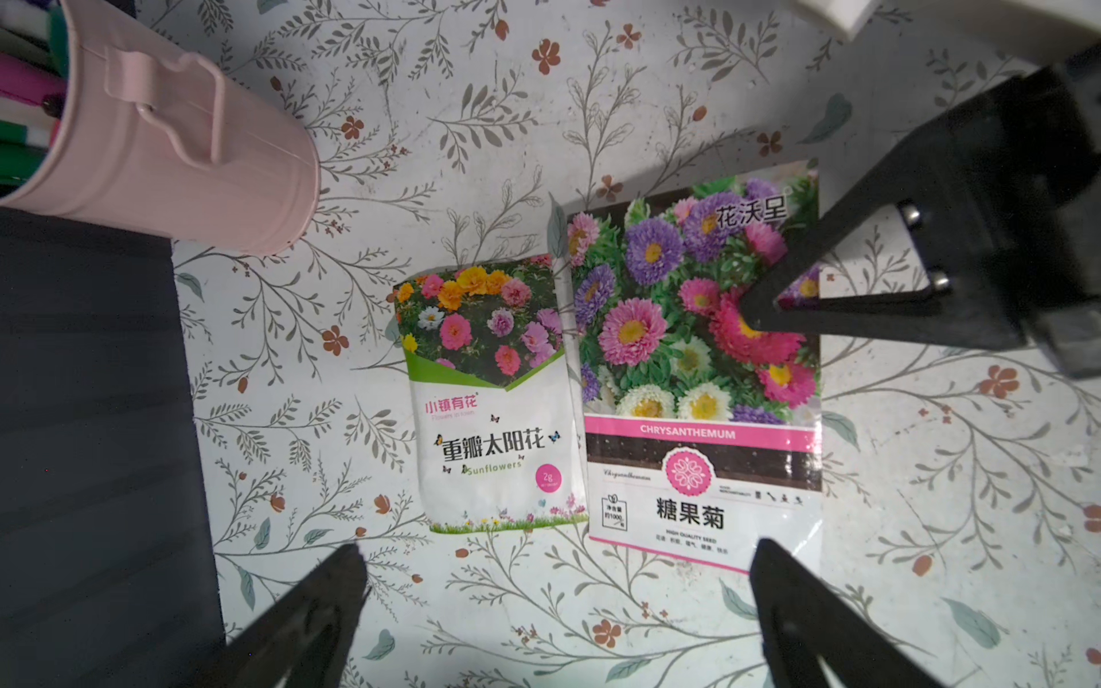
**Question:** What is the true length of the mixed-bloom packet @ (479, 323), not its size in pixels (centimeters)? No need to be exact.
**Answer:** I'd guess 15 cm.

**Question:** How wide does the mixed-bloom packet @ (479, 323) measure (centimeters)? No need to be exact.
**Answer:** Maybe 10 cm.

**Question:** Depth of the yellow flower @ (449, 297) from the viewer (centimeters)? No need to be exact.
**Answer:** It's roughly 23 cm from the lens.

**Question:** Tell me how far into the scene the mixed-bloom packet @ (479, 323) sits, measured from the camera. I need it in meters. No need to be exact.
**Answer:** It's about 0.23 m away.

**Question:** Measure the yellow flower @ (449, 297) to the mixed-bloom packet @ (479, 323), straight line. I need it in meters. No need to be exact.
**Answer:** ~0.02 m

